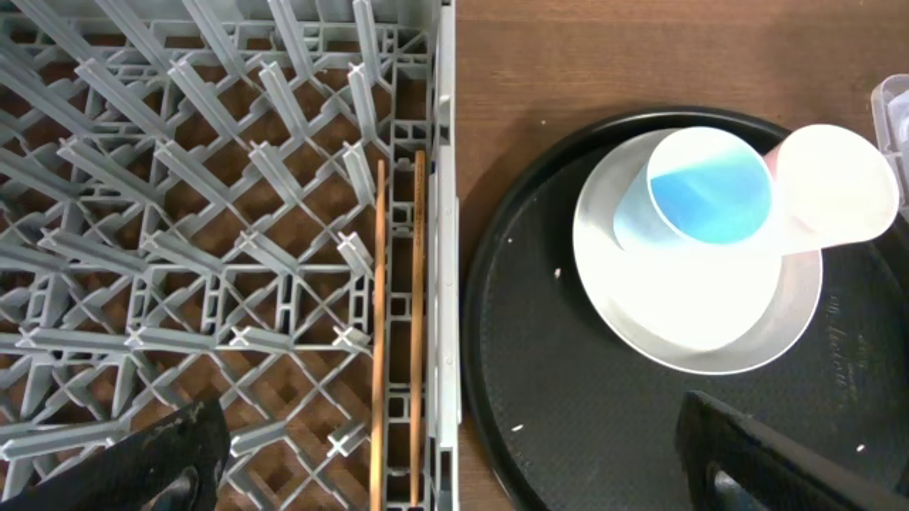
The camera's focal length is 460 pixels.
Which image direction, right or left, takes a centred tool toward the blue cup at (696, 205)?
Right.
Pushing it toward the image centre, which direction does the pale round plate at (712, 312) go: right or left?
Left.
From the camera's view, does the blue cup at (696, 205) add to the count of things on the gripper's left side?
No.
